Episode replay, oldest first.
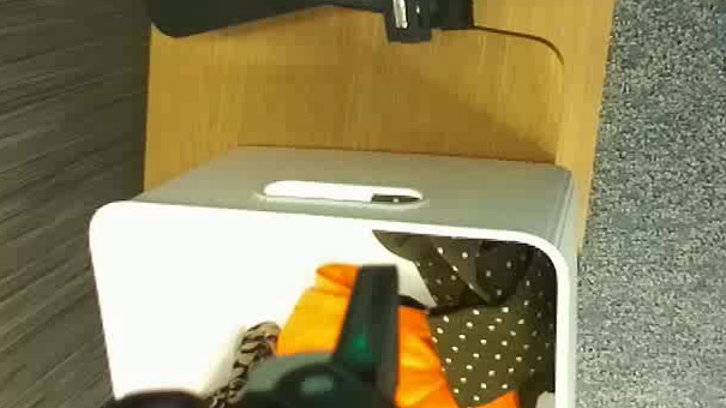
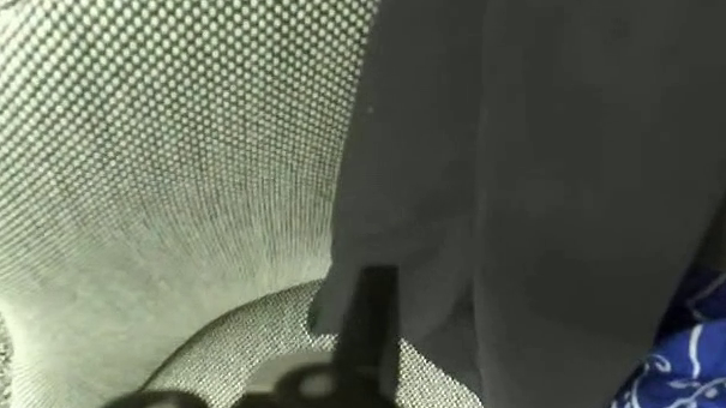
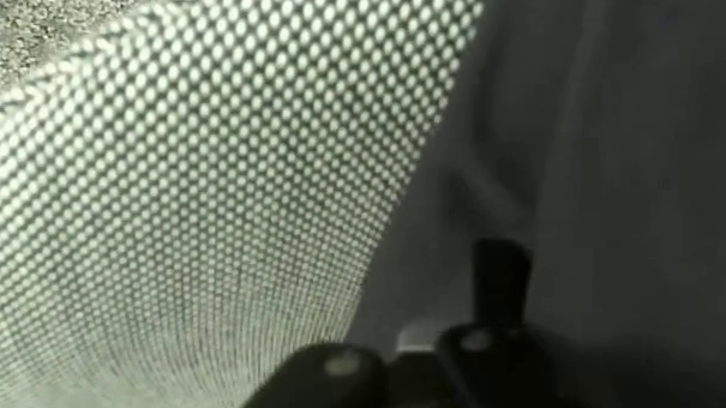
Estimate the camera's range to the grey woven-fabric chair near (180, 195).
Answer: About 6.1 inches.
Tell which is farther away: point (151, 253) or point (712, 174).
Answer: The farther one is point (151, 253).
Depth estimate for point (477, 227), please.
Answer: 5.6 inches from the camera.
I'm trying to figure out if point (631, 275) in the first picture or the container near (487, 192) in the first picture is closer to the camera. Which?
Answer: the container near (487, 192) in the first picture
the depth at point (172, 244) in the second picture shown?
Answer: 10.6 inches from the camera.
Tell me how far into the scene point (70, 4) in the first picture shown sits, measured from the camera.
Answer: Maybe 32.0 inches.
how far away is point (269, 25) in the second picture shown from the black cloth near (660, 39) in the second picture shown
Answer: Best guess: 3.1 inches.
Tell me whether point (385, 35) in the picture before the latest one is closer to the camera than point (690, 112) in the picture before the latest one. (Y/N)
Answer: N
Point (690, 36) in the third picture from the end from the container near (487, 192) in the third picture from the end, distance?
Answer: Looks like 29.2 inches.
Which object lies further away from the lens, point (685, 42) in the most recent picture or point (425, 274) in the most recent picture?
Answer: Point (425, 274) in the most recent picture is the farther one.
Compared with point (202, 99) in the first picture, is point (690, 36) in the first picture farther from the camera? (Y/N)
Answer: Y
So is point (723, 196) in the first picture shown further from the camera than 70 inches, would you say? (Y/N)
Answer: N
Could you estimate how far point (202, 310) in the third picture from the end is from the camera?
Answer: Its depth is about 26.6 inches.
